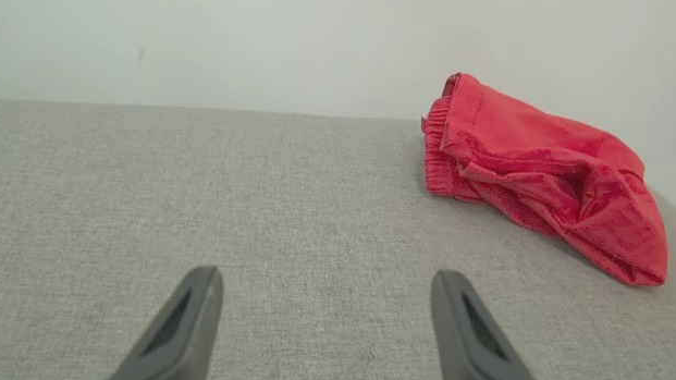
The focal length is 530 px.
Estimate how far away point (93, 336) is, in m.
0.211
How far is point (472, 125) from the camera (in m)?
0.321
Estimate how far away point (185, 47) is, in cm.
60.0
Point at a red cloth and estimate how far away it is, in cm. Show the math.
Position in the image: (519, 160)
Edge pixels: (425, 119), (664, 230)
Span in pixels = √((664 - 425)² + (230 - 119)²) = 264 px
Actual span ≈ 15.1 cm
Depth = focal length · actual span / span in pixels = 530 · 15.1 / 264 = 30.3 cm
